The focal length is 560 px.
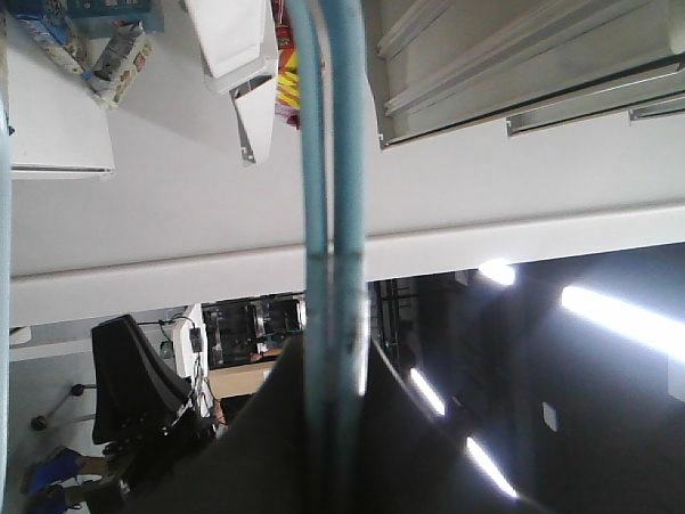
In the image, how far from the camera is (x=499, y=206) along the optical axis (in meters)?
1.438

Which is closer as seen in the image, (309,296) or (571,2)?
(309,296)

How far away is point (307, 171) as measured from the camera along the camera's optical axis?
3.53 inches

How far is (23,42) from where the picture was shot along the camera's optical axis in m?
0.724

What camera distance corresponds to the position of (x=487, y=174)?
140.7 cm

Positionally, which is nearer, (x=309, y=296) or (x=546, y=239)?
(x=309, y=296)

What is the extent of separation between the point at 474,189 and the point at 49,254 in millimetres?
1014

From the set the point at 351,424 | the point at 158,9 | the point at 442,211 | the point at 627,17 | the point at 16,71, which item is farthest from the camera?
the point at 442,211

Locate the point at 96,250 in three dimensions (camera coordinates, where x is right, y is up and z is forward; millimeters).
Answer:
(-556, 16, 1268)

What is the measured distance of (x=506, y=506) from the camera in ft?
0.203

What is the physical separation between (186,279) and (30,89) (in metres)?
0.647

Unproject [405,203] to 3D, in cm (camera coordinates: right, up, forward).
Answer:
(15.6, 13.3, 139.1)

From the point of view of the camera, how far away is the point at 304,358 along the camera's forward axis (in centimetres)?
9.7

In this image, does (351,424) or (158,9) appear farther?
(158,9)

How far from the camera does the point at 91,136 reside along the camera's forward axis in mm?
973

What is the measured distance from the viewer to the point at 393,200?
138.3 centimetres

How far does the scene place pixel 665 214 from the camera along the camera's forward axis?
4.983 feet

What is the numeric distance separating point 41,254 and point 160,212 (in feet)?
0.910

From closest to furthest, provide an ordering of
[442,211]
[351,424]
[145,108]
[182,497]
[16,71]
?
[182,497] < [351,424] < [16,71] < [145,108] < [442,211]

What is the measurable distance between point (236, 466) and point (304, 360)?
3.0 centimetres

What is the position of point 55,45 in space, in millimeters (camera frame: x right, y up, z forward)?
(-394, 292, 759)

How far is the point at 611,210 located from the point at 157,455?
142.5cm
